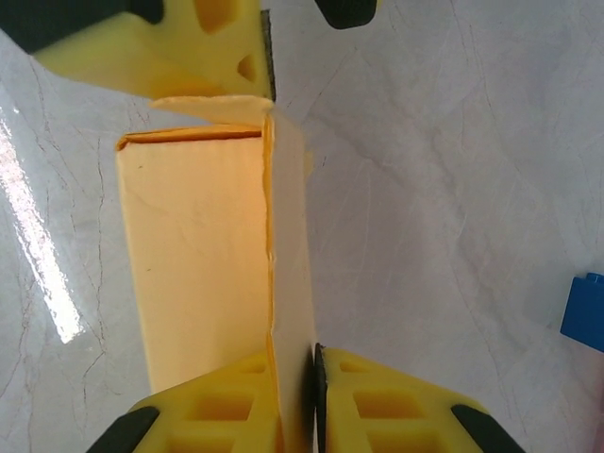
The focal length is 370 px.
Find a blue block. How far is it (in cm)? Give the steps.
Pixel: (583, 315)
Opposite edges: (582, 278), (582, 342)
Span in the image = 342 − 278 = 64 px
True span ≈ 3.9 cm
Distance = focal length × true span / span in the image = 370 × 3.9 / 64 = 22.5 cm
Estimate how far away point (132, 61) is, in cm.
5.3
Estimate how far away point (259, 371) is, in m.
0.078
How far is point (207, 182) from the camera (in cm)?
8.3
